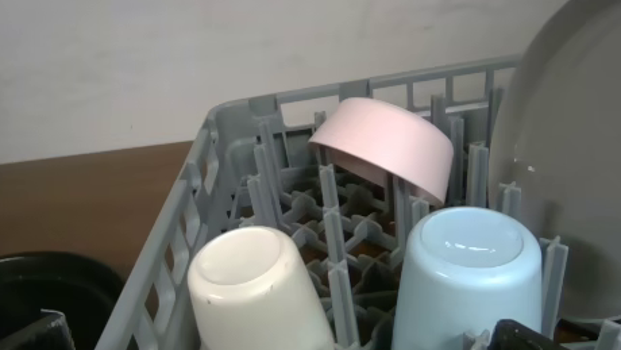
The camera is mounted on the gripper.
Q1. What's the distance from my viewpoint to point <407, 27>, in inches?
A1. Estimated at 22.4 inches.

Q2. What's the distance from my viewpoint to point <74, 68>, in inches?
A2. Estimated at 24.0 inches.

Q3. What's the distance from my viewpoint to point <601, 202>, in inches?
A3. Estimated at 10.9 inches.

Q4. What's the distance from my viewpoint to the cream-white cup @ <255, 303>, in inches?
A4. Estimated at 7.8 inches.

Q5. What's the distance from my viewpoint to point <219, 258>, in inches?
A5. Estimated at 8.5 inches.

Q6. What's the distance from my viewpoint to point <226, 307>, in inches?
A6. Estimated at 7.8 inches.

